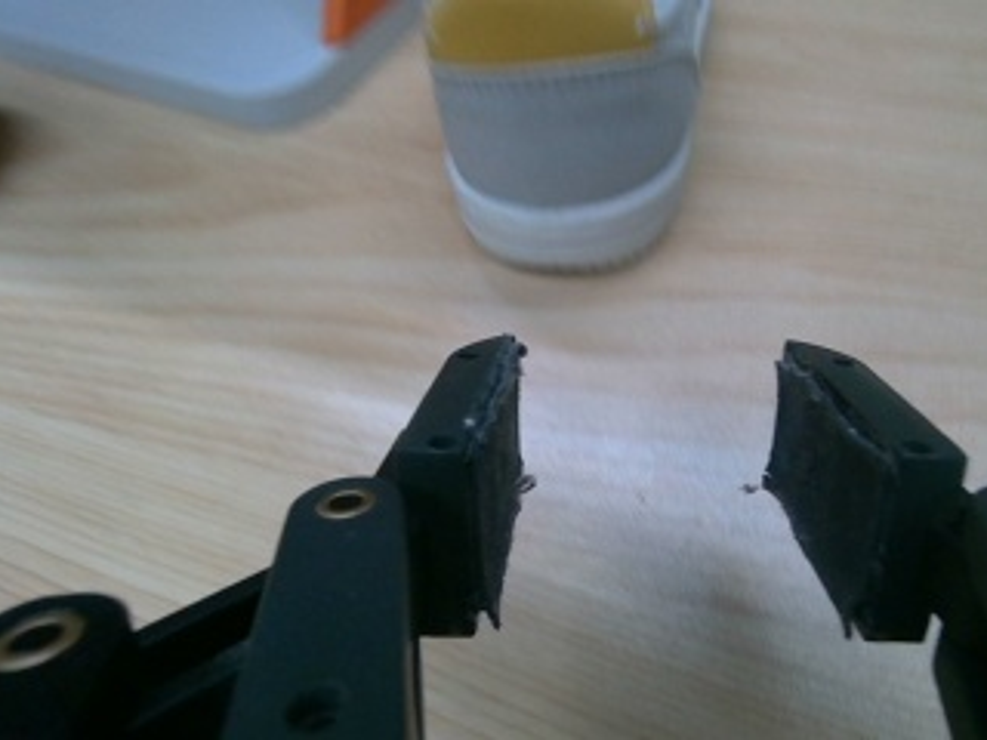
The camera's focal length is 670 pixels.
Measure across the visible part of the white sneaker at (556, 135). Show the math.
Real size ≈ 5.5 cm
Edges: (445, 135), (689, 135)
Size in the image = 689 - 445 = 244 px
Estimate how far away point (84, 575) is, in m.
0.134
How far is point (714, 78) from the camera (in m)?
0.209
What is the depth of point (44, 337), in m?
0.168
